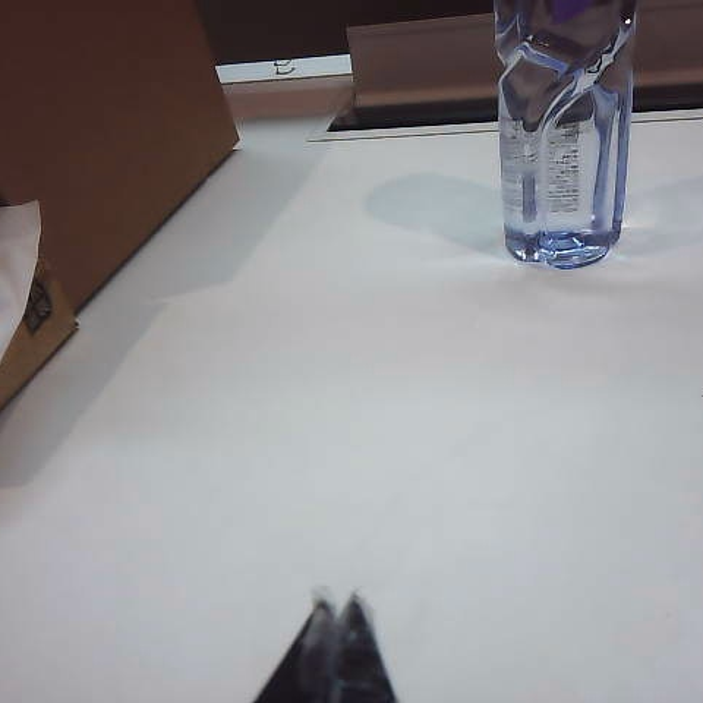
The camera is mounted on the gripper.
Query: What is the Euclidean distance from the gripper fingertips to the bottle seen at (561, 132)?
Result: 264 mm
